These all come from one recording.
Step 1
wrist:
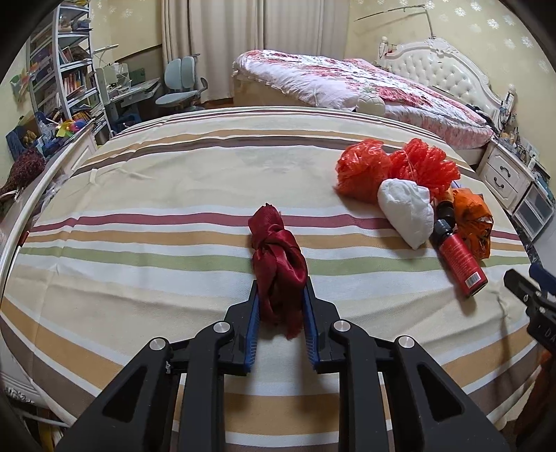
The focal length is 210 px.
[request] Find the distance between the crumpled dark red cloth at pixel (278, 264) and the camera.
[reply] about 0.105 m
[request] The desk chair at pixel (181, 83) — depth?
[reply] about 1.686 m
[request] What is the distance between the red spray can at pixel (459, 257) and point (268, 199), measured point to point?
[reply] about 0.167 m
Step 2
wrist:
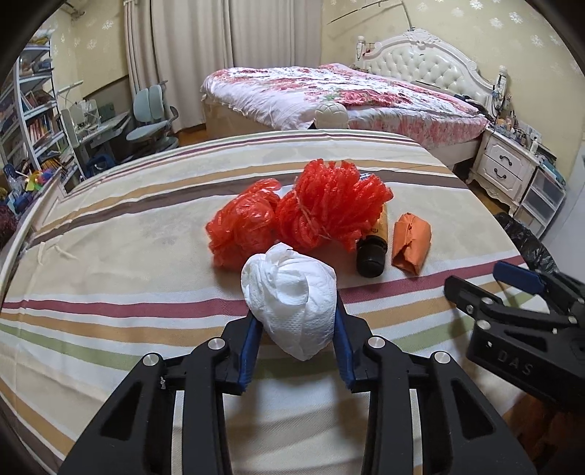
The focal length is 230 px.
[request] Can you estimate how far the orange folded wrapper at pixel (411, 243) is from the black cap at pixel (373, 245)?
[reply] about 0.033 m
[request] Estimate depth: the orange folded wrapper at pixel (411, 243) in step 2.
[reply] about 0.149 m
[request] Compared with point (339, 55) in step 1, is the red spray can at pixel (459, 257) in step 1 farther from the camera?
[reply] no
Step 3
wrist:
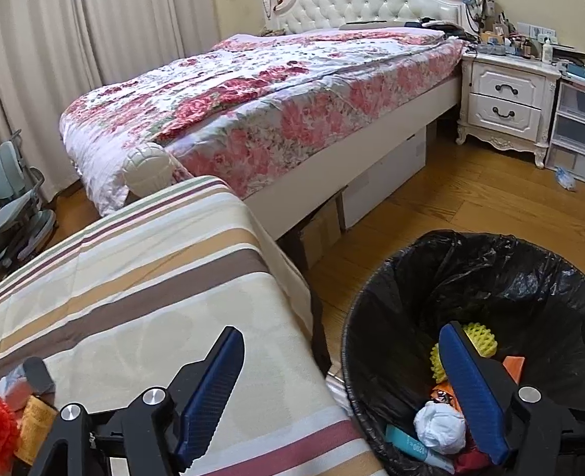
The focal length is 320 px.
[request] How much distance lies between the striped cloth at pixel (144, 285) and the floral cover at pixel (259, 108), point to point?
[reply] about 0.548 m
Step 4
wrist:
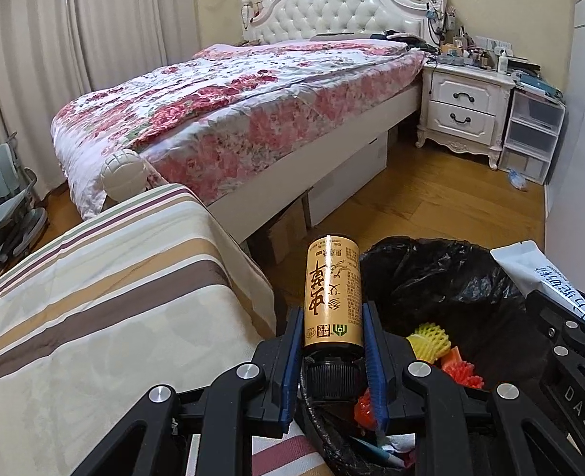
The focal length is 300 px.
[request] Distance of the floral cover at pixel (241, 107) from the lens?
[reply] about 0.673 m
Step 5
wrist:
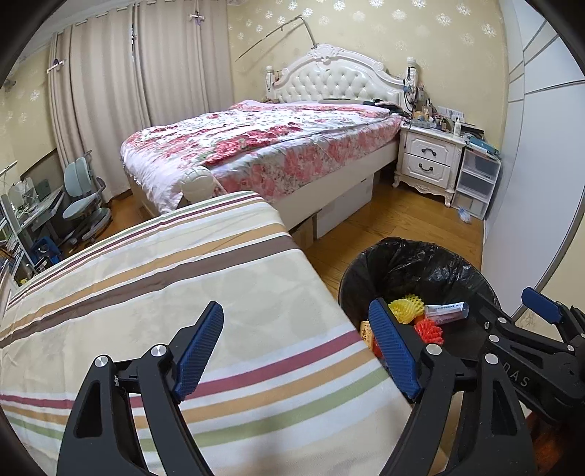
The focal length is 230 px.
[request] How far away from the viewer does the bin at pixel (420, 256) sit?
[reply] about 0.354 m
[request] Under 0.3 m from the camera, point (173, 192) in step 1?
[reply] yes
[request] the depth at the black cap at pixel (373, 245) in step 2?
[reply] about 0.145 m
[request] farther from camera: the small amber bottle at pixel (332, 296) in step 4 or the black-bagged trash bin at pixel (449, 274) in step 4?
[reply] the black-bagged trash bin
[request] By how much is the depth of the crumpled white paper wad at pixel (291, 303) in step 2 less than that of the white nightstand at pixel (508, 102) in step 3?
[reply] 1.161 m
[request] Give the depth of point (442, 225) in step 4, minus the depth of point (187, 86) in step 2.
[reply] -0.737 m
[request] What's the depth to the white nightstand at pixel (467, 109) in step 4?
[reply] about 1.309 m
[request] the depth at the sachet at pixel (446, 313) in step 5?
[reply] about 0.302 m
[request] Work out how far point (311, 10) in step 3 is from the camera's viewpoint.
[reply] about 2.095 m
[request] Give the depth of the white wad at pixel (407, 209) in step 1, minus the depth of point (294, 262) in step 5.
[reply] -0.114 m
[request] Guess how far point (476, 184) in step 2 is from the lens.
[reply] about 1.430 m
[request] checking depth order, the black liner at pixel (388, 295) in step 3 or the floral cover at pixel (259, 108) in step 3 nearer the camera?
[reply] the black liner
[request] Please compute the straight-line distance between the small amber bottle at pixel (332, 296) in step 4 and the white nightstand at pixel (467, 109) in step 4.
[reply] about 1.693 m
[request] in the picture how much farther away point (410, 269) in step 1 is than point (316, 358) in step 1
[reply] about 0.071 m
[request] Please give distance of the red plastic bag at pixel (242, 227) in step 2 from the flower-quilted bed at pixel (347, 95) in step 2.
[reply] about 0.714 m
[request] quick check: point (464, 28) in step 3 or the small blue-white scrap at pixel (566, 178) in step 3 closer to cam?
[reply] the small blue-white scrap at pixel (566, 178) in step 3
